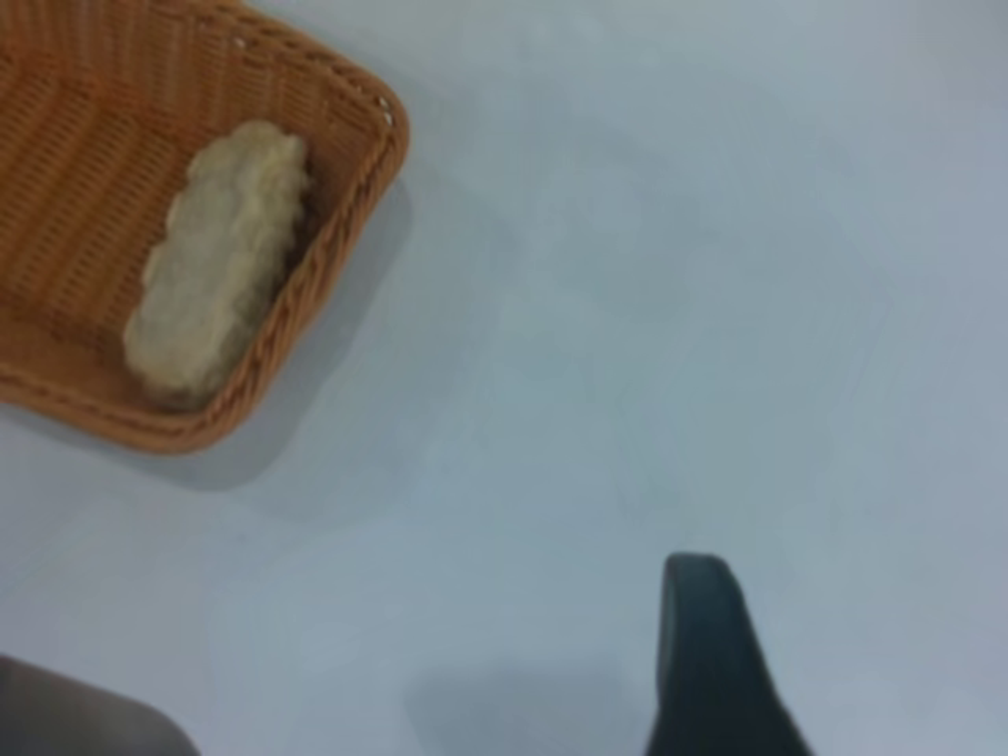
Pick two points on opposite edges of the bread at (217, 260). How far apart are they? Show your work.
Actual span ~ 14.8 cm
Edge pixels: (161, 403), (272, 125)
Span in pixels = sqrt((272 - 161)**2 + (403 - 125)**2) = 299 px
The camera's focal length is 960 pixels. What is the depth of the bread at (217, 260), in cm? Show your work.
Depth = focal length * actual span / span in pixels = 960 * 14.8 / 299 = 47.5 cm
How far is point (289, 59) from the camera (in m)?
0.454
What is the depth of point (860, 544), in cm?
50.4
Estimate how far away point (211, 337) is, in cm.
43.4
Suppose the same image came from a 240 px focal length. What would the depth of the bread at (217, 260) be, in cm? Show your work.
Depth = focal length * actual span / span in pixels = 240 * 14.8 / 299 = 11.9 cm
